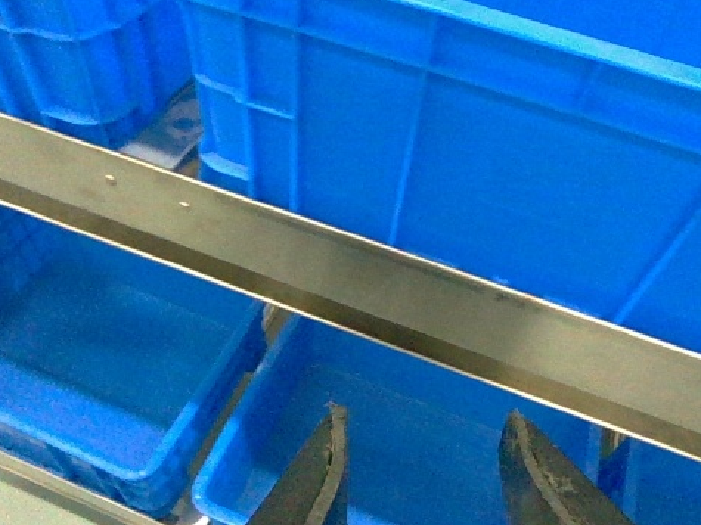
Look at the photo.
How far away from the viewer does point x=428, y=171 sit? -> approximately 31.2 centimetres
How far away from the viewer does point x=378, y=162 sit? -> approximately 32.1 centimetres
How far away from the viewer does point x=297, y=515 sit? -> approximately 7.2 centimetres
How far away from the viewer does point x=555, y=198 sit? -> approximately 29.4 centimetres
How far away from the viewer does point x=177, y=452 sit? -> approximately 67.6 centimetres
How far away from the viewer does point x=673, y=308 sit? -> approximately 31.3 centimetres
